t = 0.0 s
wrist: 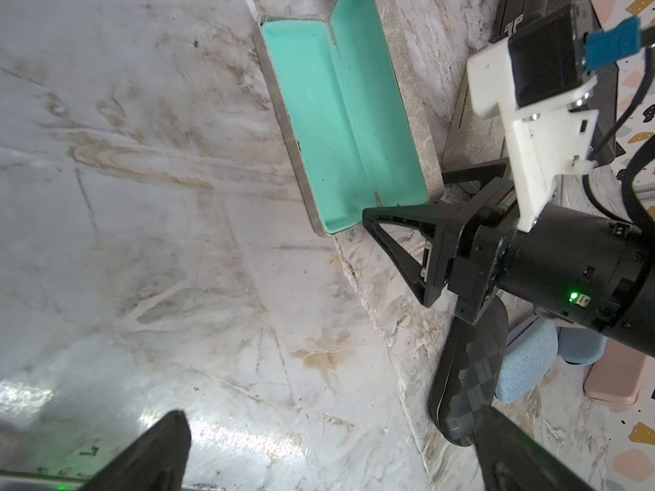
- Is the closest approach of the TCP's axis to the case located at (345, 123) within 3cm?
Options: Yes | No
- No
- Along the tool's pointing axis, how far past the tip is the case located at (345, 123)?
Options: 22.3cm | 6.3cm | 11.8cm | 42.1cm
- 22.3cm
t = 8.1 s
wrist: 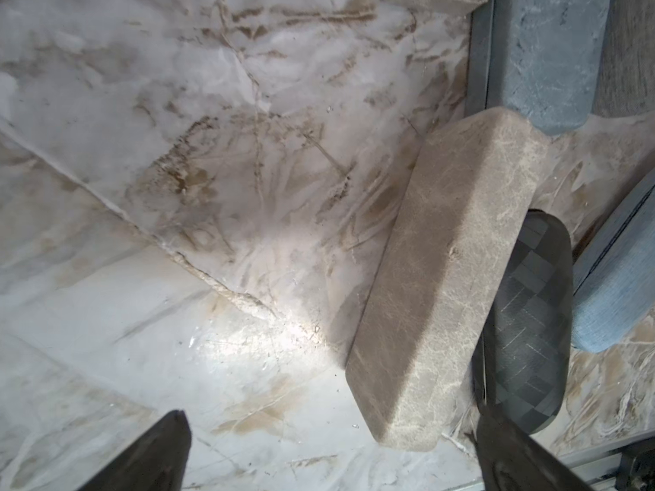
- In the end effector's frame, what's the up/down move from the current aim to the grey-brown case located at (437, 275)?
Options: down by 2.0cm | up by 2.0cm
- up by 2.0cm
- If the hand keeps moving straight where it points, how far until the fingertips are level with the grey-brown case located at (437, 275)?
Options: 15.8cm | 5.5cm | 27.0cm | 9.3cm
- 5.5cm
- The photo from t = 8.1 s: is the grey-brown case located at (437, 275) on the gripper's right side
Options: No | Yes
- Yes
